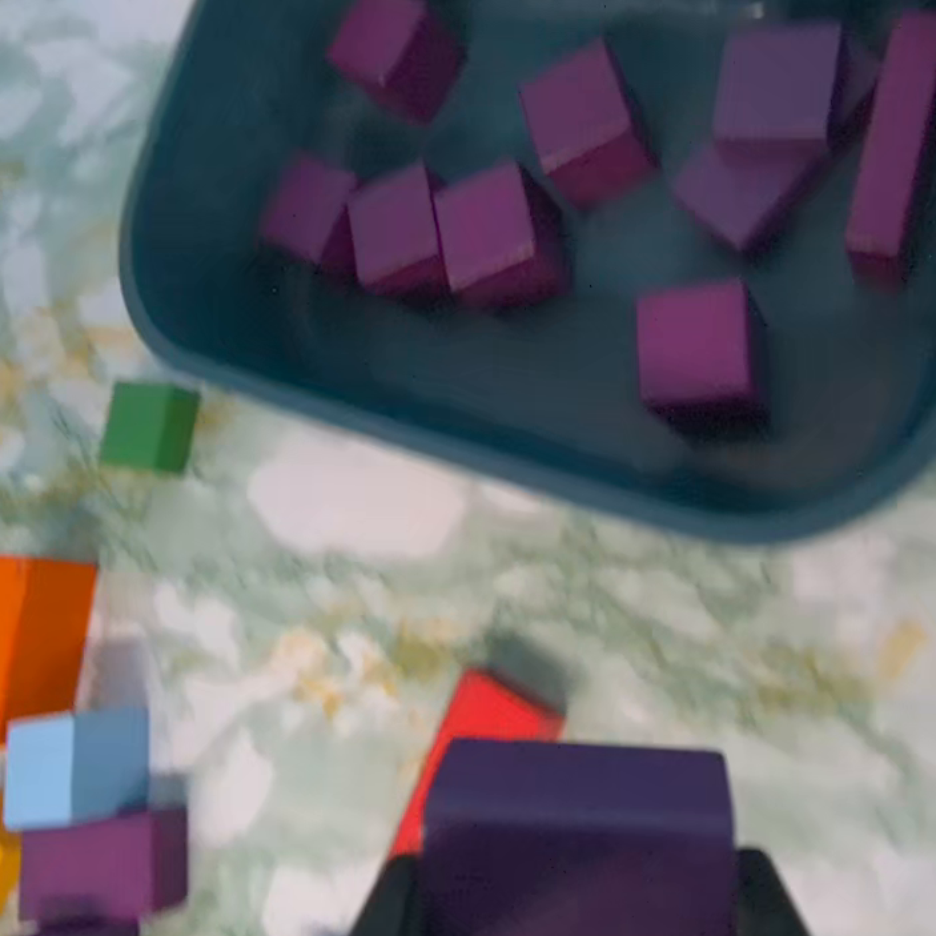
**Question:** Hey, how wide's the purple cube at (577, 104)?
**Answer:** I'd put it at 2.9 cm.

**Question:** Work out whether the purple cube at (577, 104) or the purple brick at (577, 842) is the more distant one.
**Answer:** Farther: the purple cube

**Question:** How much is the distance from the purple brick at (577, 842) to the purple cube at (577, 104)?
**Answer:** Approximately 20.9 cm.

